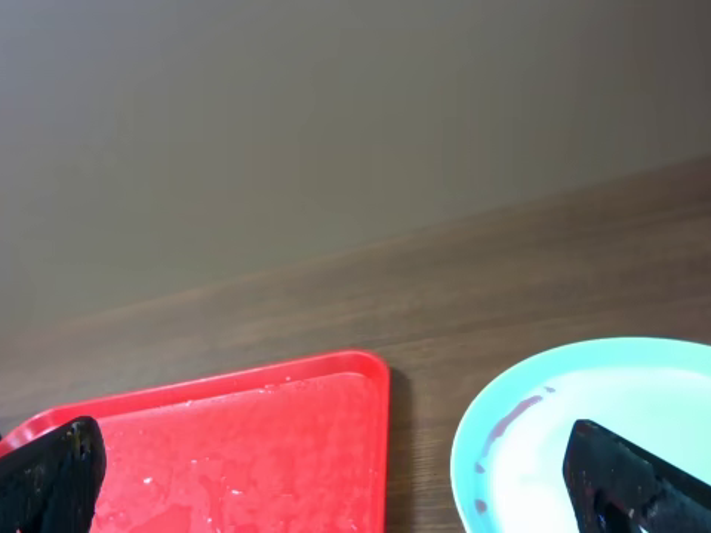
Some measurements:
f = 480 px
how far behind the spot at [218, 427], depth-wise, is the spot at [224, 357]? Something like 9.7 cm.
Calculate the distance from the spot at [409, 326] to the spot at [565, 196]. That's roughly 27.8 cm.
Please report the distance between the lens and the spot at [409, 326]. About 44.7 cm.
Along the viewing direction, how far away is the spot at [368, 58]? Approximately 54.1 cm.
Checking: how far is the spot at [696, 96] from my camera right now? Roughly 53.3 cm.
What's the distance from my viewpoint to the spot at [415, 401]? It's 36.1 cm away.
